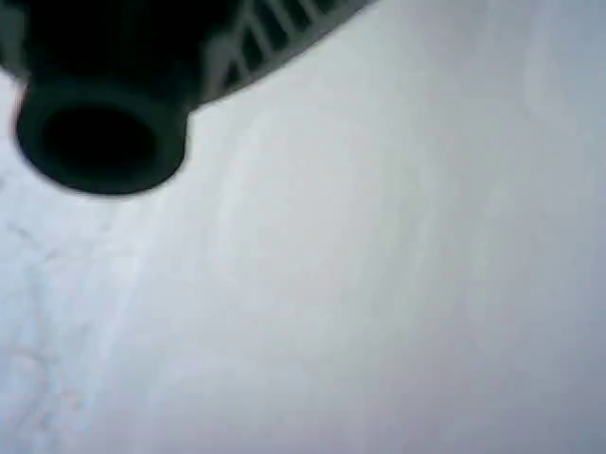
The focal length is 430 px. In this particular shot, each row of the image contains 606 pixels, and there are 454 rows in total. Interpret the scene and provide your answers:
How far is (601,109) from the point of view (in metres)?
0.235

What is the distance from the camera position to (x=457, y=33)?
0.229 m

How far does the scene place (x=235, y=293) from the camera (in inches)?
10.25

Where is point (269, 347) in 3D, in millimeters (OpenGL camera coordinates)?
(-17, -79, -267)

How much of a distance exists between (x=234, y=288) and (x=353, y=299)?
7.2 cm

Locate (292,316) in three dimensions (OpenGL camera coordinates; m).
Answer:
(-0.003, -0.059, -0.263)

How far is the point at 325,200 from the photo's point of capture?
0.249 meters

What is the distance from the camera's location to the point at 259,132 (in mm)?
242

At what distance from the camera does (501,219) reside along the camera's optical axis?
0.815 ft

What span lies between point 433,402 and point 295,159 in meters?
0.175

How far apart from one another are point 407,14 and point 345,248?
13.1cm

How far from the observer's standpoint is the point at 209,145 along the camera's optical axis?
0.799ft

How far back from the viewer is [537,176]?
9.57 inches

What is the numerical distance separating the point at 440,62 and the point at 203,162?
14.1cm

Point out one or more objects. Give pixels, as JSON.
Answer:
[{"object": "black sleeve", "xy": [99, 142]}]
